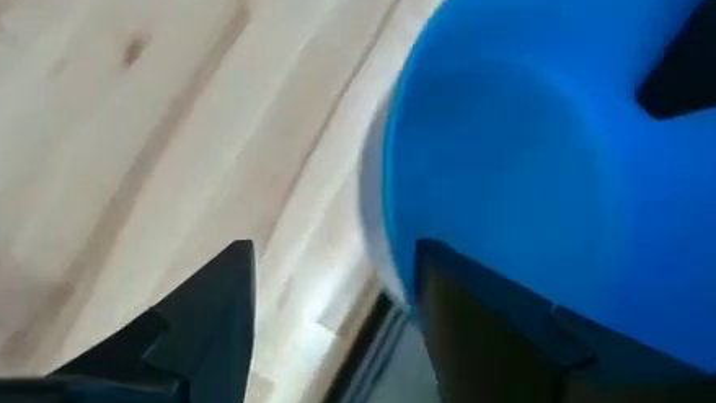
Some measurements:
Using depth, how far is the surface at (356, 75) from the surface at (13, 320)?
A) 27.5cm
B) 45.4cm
A
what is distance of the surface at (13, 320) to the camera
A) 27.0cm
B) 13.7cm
A
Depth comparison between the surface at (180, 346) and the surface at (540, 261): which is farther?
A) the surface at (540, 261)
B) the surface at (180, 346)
A
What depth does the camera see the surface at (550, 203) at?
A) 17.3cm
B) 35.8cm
A
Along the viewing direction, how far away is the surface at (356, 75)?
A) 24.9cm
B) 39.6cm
B
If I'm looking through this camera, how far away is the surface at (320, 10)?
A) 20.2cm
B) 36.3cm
B
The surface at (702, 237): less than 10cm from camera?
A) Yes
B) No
B
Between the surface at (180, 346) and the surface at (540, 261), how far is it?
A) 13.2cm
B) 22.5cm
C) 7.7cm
A
